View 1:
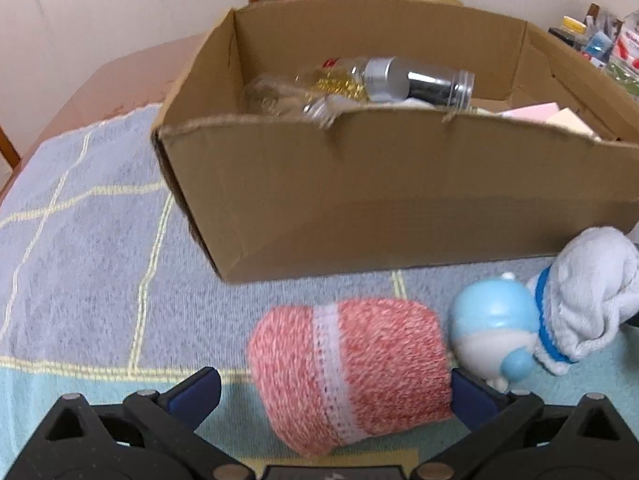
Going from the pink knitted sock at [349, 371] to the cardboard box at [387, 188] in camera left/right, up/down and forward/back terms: 1.6 cm right, 7.1 cm up and 0.4 cm forward.
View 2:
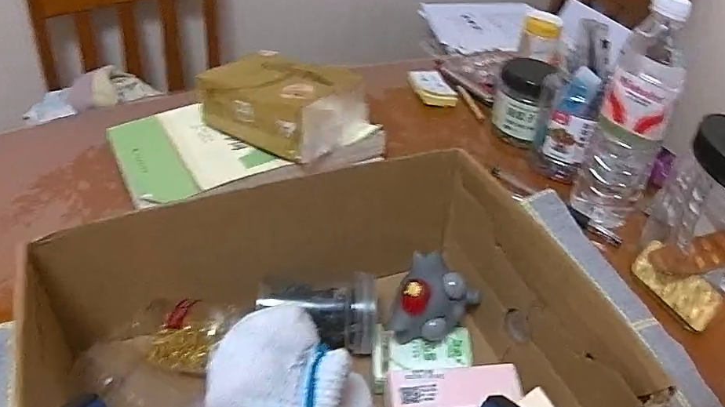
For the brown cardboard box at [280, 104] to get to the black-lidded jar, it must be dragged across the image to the right.
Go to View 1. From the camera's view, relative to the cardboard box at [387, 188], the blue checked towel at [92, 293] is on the left.
